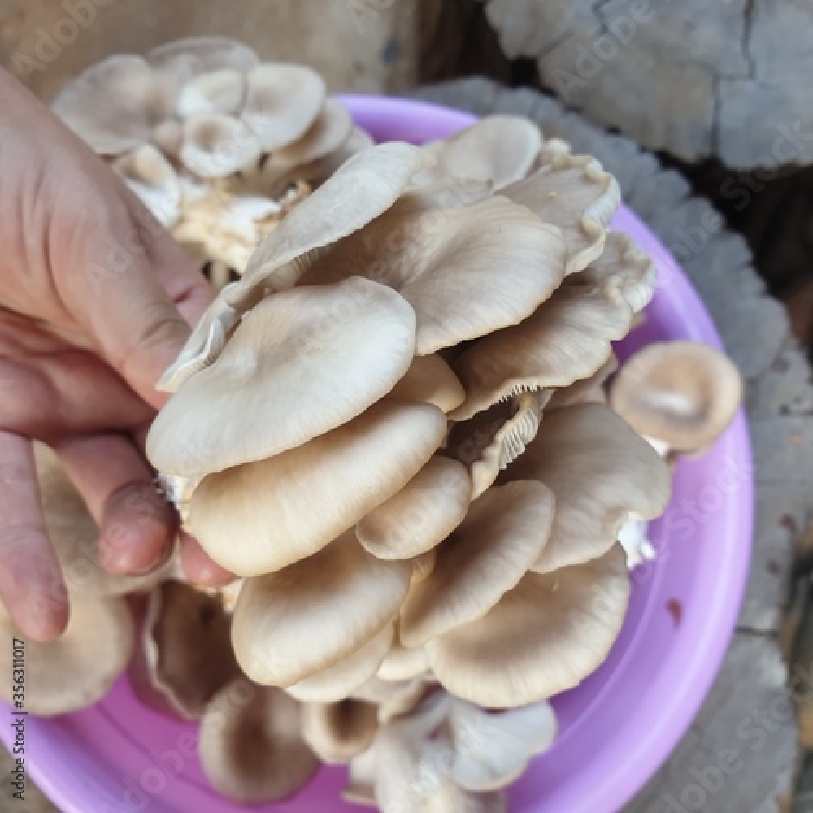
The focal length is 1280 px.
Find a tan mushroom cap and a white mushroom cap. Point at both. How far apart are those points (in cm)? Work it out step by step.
Tan mushroom cap: at (456, 265), depth: about 34.2 cm
White mushroom cap: at (286, 376), depth: about 32.2 cm
Gap across the image: about 5.3 cm
Depth gap = 34.2 - 32.2 = 2.0 cm
Distance = sqrt(gap across the image^2 + depth gap^2) = sqrt(5.3^2 + 2.0^2) = 5.7 cm
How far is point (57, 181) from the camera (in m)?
0.448
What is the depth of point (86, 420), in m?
0.494
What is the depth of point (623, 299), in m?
0.354
